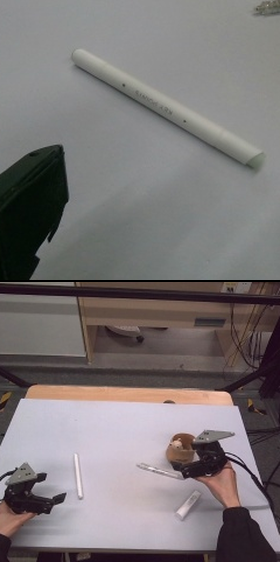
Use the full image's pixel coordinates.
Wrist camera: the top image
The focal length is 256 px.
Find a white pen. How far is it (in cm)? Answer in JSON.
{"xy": [166, 110], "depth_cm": 16.0}
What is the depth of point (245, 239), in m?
0.128
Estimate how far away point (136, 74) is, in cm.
18.9
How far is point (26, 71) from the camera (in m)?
0.178
